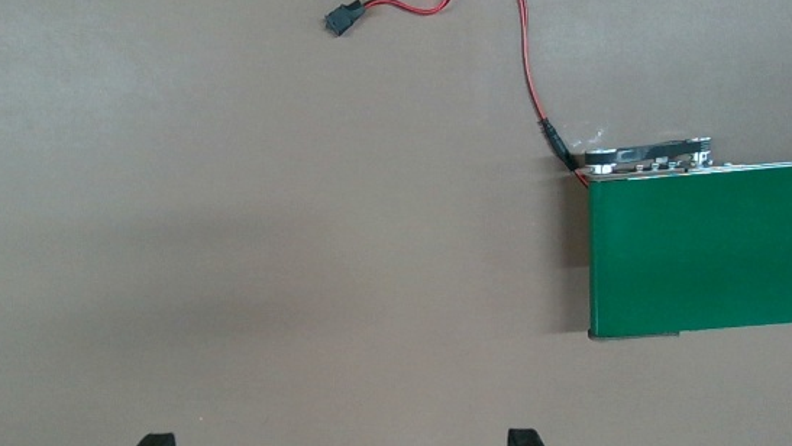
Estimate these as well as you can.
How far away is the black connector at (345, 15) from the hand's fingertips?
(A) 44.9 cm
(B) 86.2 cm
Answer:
A
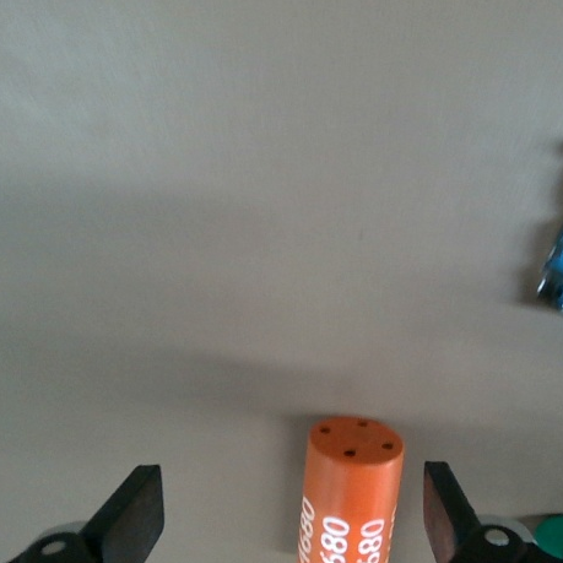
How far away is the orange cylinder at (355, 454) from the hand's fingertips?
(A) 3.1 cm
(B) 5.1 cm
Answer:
B
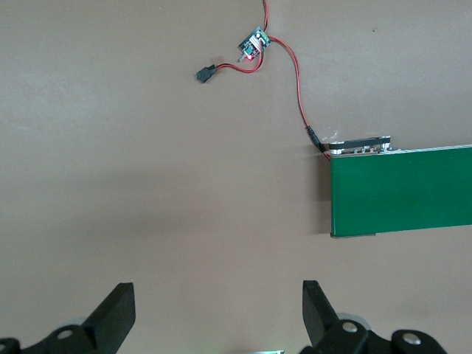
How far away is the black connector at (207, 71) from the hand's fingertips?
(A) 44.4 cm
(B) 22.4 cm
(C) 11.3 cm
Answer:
A
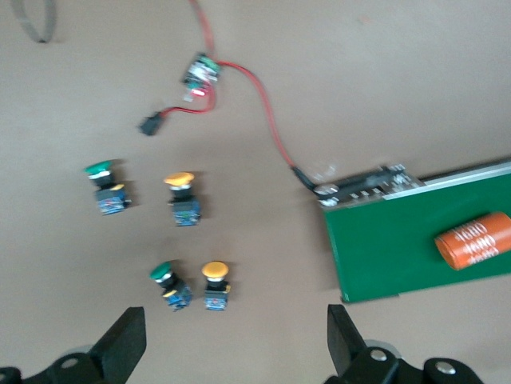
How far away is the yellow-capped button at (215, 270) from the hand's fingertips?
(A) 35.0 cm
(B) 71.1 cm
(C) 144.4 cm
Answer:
A
